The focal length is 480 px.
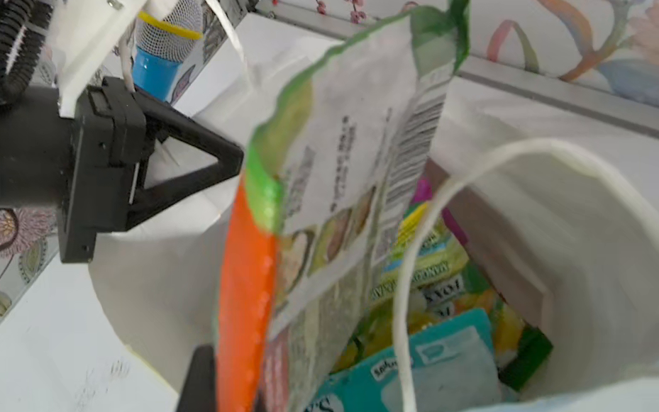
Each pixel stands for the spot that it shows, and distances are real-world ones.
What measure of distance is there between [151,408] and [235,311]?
18.09 inches

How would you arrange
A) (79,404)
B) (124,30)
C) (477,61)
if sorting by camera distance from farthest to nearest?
1. (477,61)
2. (79,404)
3. (124,30)

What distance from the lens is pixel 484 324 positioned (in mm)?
267

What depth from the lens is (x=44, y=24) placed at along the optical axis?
18.0 cm

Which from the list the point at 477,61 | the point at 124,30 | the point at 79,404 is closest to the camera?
the point at 124,30

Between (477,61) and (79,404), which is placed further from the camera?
(477,61)

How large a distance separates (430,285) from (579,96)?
307 mm

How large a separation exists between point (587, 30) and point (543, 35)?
38 millimetres

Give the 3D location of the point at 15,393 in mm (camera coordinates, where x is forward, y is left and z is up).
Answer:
(504, 344, -195)

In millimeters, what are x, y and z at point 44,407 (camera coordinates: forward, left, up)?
(492, 299, -198)

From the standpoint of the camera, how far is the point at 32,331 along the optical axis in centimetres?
53.2

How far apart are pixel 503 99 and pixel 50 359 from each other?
546mm

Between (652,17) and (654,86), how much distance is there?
0.071 metres

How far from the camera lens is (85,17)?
18.6 cm

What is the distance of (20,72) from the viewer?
178 millimetres

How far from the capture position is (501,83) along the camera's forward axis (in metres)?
0.543

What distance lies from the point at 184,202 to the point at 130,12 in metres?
0.110

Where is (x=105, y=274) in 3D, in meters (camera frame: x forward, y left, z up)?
(0.234, 0.114, -0.033)

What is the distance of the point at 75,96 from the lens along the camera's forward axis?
0.193 meters

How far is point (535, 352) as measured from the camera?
1.174 feet

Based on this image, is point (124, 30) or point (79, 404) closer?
point (124, 30)

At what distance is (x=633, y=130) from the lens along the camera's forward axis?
493mm
